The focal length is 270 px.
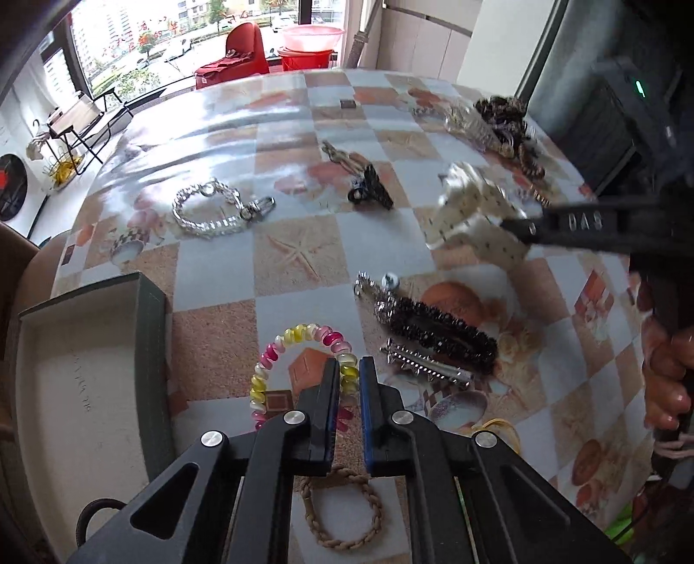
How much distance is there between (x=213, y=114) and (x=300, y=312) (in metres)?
0.314

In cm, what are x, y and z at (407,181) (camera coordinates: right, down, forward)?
(5.3, -10.8, 23.1)

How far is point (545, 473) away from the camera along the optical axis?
0.431 feet

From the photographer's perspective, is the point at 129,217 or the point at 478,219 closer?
the point at 478,219

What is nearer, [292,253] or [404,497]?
[404,497]

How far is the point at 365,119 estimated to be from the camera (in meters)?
0.273

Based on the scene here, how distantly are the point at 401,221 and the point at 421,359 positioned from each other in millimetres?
113

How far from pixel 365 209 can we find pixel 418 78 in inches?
13.91

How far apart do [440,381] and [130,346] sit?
0.217 metres

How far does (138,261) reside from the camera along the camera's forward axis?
17.7 cm

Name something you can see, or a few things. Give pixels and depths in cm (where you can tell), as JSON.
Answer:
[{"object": "spiked silver clip", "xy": [425, 365], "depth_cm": 15.7}, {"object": "black beaded hair clip", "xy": [438, 334], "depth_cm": 16.5}, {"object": "braided tan band", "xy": [343, 508]}, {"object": "silver chain bracelet", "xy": [217, 213]}, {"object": "open grey box", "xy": [87, 382]}]

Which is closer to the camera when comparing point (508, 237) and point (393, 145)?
point (508, 237)

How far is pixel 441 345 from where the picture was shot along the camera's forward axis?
161mm

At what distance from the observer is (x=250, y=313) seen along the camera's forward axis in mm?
168

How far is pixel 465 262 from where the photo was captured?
0.199m

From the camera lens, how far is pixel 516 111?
274 millimetres

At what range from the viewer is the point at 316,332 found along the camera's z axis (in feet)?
0.451

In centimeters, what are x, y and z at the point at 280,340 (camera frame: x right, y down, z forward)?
(-3.8, 2.3, 14.0)
